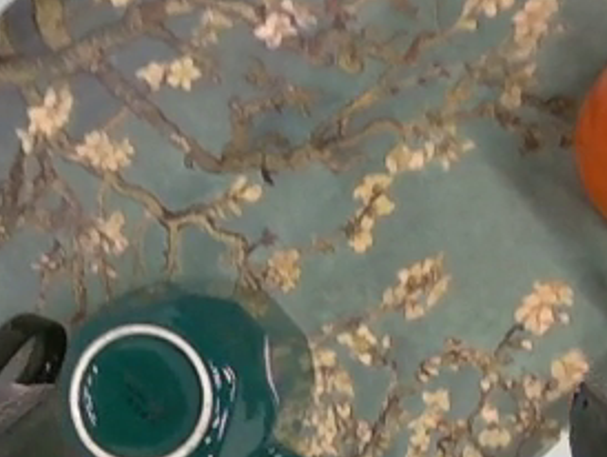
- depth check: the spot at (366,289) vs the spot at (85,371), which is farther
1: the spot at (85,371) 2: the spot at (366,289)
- 2
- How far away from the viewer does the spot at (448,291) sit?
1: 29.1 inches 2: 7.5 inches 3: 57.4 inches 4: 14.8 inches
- 4
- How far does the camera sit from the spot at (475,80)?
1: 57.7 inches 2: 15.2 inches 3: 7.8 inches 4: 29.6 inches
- 2
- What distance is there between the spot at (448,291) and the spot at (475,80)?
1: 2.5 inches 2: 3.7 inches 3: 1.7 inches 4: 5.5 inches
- 2
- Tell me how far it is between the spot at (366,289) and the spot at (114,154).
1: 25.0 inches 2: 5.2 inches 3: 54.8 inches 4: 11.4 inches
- 2
